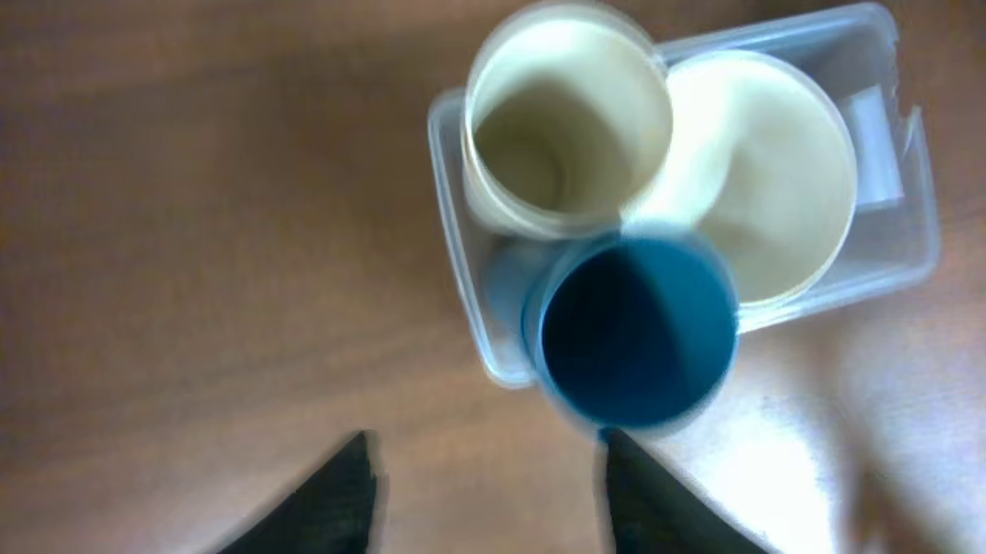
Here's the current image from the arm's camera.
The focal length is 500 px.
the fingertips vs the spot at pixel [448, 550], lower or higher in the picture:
higher
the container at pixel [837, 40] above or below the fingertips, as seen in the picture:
above
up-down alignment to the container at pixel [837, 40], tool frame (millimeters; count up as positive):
+69
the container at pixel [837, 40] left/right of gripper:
right
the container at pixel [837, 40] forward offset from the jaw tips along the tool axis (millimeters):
307
